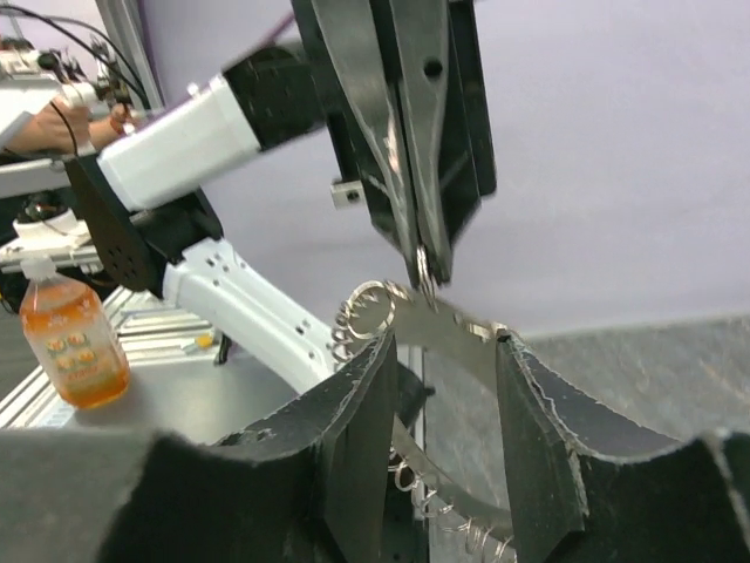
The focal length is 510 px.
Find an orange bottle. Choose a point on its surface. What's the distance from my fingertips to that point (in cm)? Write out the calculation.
Where the fingertips would meet: at (445, 340), depth ≈ 15.0 cm
Orange bottle: at (72, 337), depth ≈ 61.7 cm
Forward = object depth − fingertip depth = 61.7 − 15.0 = 46.7 cm
Right of the fingertips ≈ -46.4 cm
Down from the fingertips ≈ 5.0 cm
Straight-line distance = √(forward² + right² + down²) = √(46.7² + (-46.4)² + 5.0²) = 66.0 cm
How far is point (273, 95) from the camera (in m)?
0.319
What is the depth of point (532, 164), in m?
0.696
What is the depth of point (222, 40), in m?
0.595
